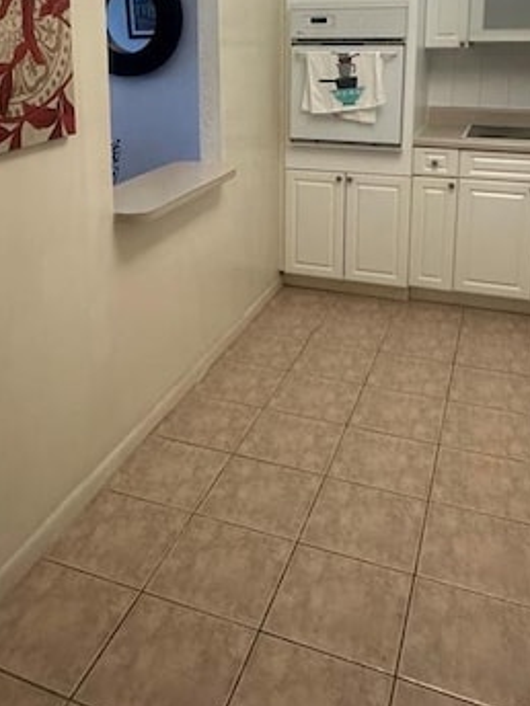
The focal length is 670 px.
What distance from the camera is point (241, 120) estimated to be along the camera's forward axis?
301 cm

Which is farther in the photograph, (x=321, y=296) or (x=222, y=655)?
(x=321, y=296)

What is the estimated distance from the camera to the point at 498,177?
332cm

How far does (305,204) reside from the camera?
12.0 ft

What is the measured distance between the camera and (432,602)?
2064 mm

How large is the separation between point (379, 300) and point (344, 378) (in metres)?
0.90

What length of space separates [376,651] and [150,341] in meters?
1.22

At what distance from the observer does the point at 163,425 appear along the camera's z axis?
2751mm

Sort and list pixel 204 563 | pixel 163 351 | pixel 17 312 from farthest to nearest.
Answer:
pixel 163 351, pixel 204 563, pixel 17 312

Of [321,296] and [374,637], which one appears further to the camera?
[321,296]

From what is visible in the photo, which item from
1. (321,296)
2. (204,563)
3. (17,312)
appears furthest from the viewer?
(321,296)

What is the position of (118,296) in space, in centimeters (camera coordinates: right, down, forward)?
(-51, -22, 230)

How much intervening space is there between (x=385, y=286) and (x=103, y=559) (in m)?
2.22

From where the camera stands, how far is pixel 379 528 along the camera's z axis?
7.52 ft

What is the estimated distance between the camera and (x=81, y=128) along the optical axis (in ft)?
6.13

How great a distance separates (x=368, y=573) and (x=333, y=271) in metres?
1.96

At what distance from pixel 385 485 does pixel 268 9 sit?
2226 mm

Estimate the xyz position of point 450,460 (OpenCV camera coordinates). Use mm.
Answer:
(632, 315, 2603)

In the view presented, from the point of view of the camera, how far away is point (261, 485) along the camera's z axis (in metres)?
2.46

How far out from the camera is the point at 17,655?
1.88 meters

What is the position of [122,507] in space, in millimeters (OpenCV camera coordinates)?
(-467, 444, 2337)

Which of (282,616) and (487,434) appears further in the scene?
(487,434)

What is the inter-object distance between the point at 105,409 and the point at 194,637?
0.75 meters
